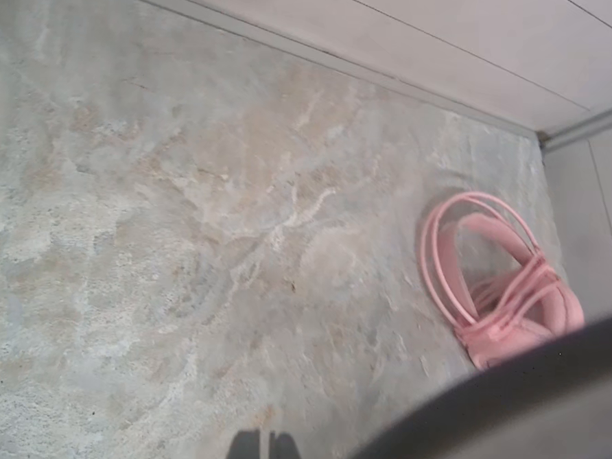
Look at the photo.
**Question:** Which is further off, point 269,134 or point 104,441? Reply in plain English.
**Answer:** Point 269,134, I'd say.

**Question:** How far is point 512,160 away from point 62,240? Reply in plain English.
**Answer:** approx 27.1 inches

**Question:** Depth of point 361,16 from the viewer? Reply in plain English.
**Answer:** Depth: 22.5 inches.

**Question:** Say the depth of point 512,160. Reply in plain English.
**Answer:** 30.9 inches or so.

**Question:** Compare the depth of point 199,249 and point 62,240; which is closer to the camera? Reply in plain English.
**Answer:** Point 62,240 is closest.

